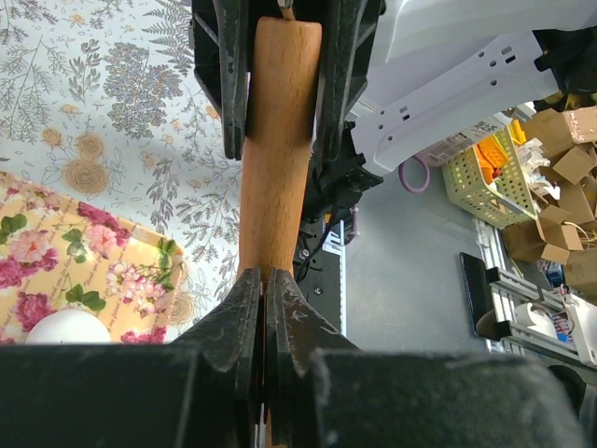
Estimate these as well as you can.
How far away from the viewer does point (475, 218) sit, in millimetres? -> ~906 mm
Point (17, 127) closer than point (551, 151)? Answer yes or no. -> Yes
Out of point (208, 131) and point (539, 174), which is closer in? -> Point (208, 131)
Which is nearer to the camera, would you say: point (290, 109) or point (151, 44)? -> Point (290, 109)
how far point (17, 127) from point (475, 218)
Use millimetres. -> ~854 mm
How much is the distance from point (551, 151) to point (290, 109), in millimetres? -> ~3629 mm
